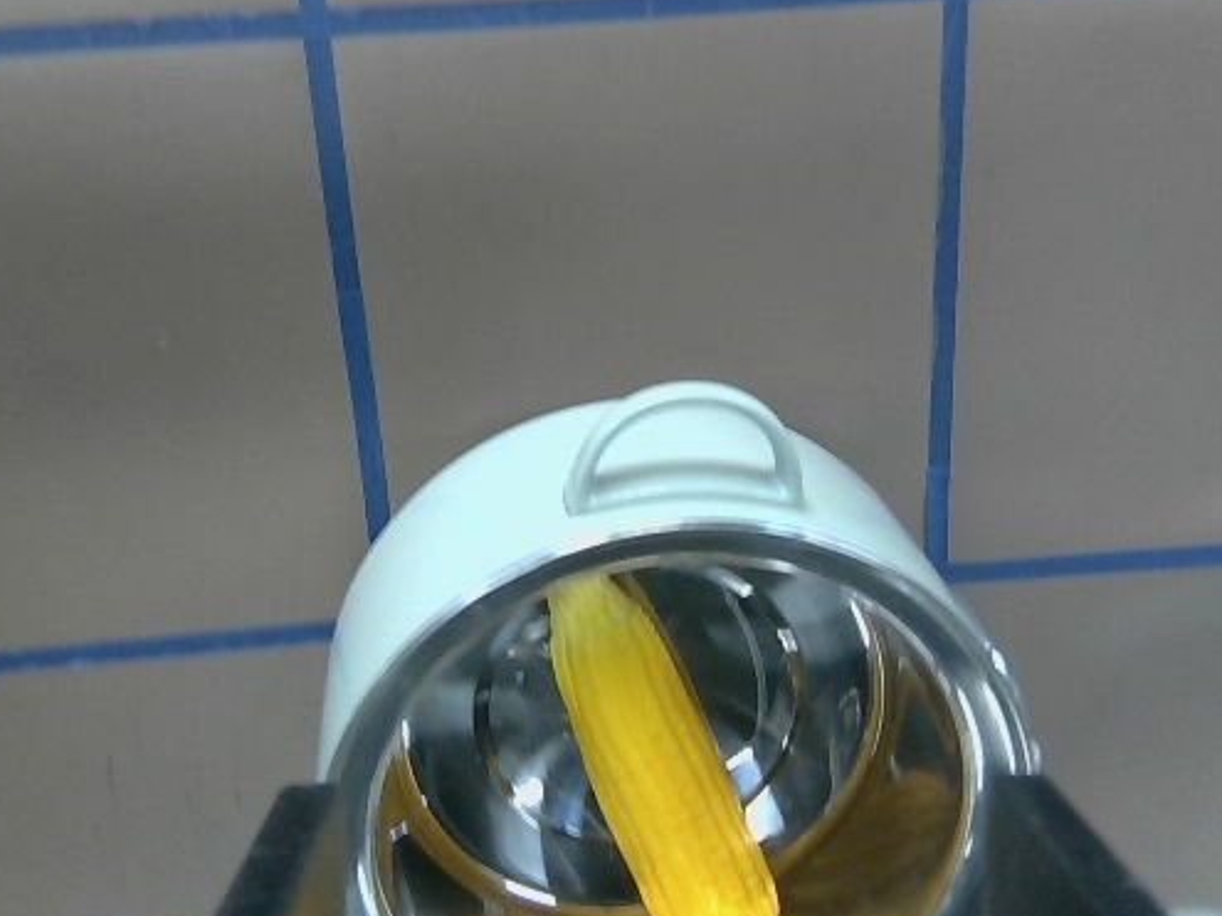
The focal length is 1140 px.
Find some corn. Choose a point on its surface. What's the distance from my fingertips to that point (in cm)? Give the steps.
Where the fingertips would meet: pixel (655, 814), depth ≈ 16.0 cm
Corn: pixel (650, 756), depth ≈ 41.2 cm
Ahead = object depth − fingertip depth = 41.2 − 16.0 = 25.2 cm
Right of the fingertips ≈ 1.7 cm
Down from the fingertips ≈ 7.1 cm
Distance = √(ahead² + right² + down²) = √(25.2² + 1.7² + 7.1²) = 26.2 cm
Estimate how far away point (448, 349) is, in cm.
45.0
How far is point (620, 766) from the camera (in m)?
0.413
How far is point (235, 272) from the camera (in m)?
0.434
